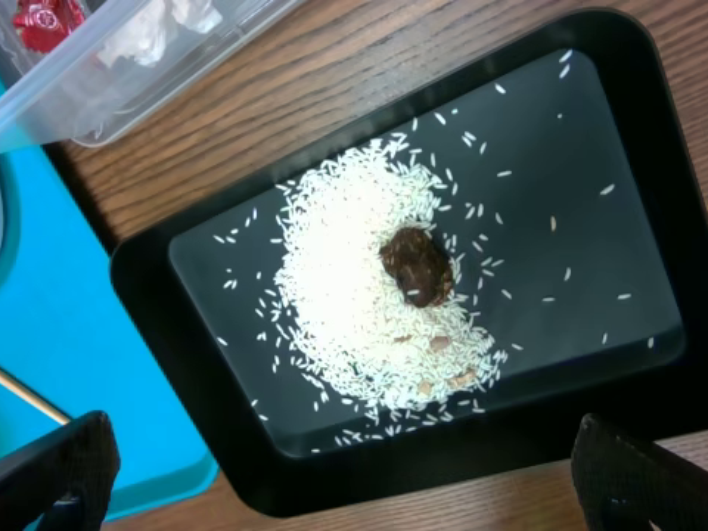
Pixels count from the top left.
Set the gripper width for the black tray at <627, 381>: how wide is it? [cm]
Looks like 27.2 cm.

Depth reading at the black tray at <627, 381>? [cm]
About 24.7 cm.

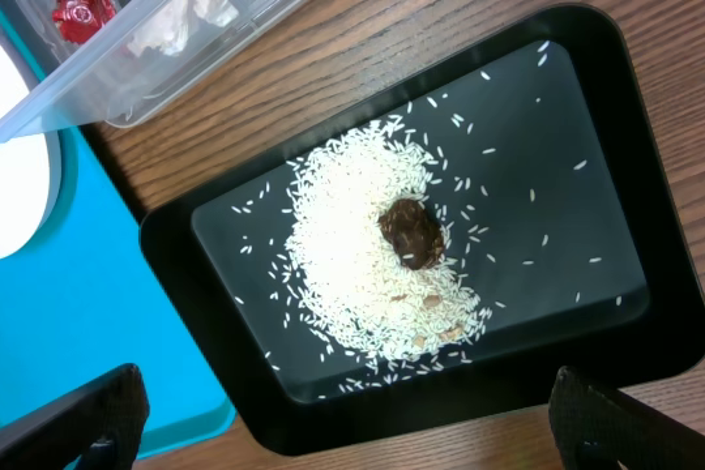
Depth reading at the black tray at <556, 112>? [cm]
About 21.6 cm.

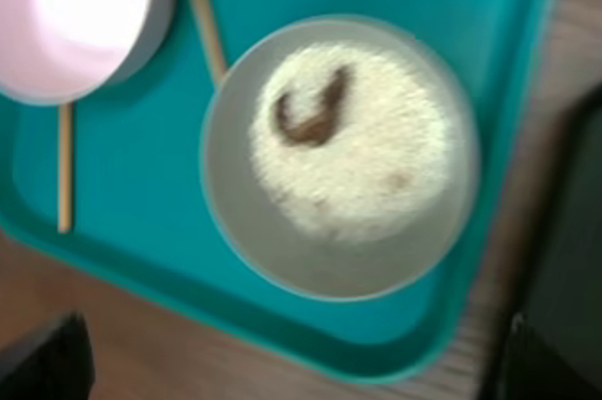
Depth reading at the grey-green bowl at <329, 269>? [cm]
About 26.5 cm.

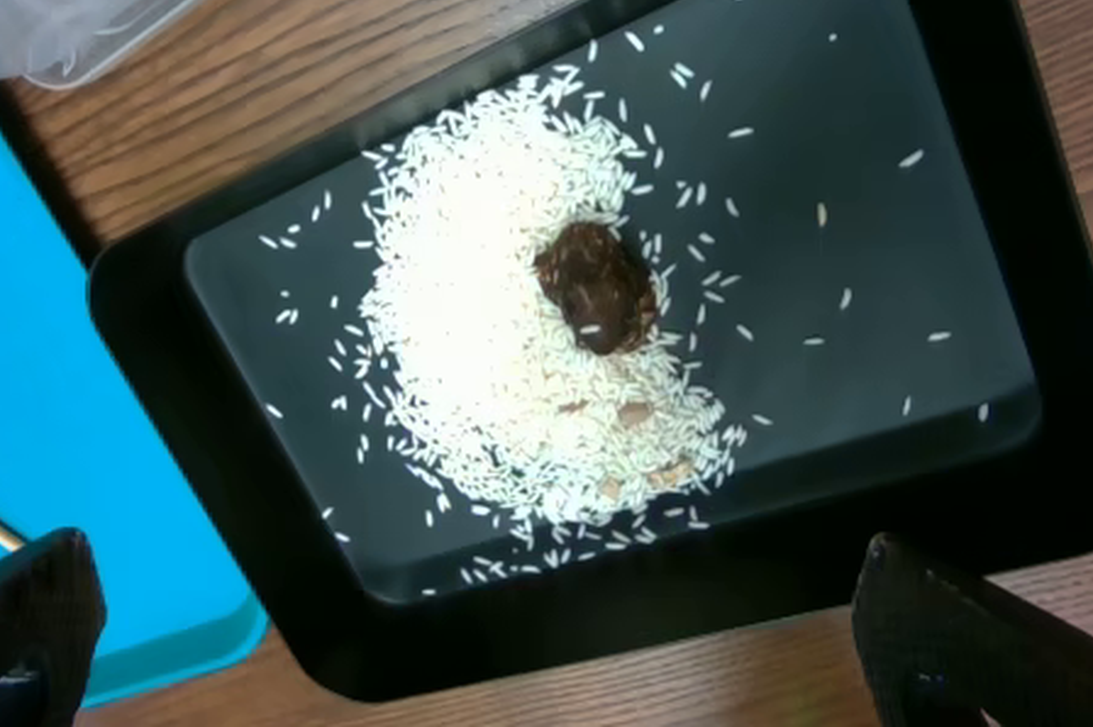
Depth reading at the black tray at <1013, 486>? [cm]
About 23.7 cm.

